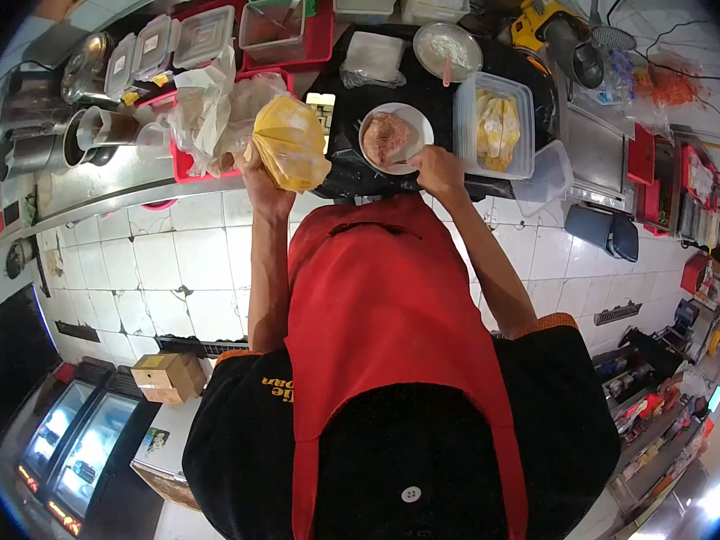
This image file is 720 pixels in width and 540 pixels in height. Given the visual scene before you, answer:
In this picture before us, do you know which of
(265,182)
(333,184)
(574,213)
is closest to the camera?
(265,182)

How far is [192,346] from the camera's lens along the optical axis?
172.7cm

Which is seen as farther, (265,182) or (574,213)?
(574,213)

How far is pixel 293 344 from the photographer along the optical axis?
298 mm

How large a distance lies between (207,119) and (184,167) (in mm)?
148

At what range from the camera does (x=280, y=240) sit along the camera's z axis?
43.1 cm

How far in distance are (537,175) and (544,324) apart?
1.729 feet

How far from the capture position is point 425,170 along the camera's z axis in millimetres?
468

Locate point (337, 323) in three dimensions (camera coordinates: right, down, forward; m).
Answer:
(-0.024, 0.056, 0.289)

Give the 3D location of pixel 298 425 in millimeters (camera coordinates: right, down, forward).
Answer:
(-52, 128, 200)

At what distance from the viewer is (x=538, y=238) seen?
5.359 feet

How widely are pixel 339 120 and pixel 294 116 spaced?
257 millimetres

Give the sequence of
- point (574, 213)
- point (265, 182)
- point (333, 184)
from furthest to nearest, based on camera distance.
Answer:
point (574, 213) → point (333, 184) → point (265, 182)

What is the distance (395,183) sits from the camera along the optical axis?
63.6 centimetres

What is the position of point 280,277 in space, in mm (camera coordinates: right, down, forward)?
(-130, 12, 444)

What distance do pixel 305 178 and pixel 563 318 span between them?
0.440 meters

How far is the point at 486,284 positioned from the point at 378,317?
25.6 cm

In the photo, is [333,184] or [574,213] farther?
[574,213]

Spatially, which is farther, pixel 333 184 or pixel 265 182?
pixel 333 184

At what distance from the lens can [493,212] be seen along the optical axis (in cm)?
155.6

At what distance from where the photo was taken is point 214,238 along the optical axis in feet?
4.973

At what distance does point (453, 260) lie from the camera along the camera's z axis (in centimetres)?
43.0

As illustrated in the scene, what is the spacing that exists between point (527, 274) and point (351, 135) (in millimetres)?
1723
